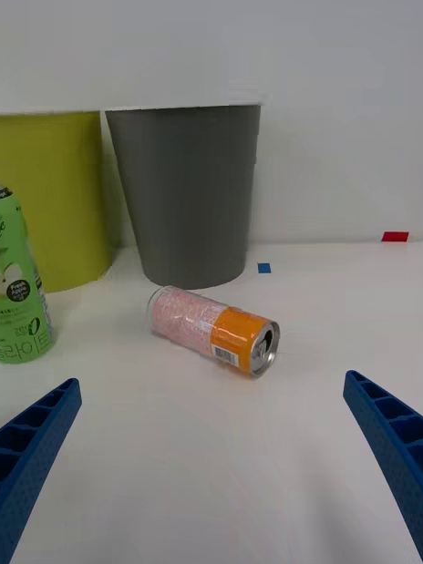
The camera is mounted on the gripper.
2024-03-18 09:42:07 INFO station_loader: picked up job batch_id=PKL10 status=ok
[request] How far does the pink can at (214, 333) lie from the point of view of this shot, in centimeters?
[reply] 32.4
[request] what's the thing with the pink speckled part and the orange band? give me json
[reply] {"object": "drink can"}
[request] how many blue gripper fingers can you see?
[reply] two
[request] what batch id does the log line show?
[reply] PKL10
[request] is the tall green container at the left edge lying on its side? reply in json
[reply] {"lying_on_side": false, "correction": "the green container is standing upright"}
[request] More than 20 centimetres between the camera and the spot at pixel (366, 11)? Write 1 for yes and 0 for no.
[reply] 1
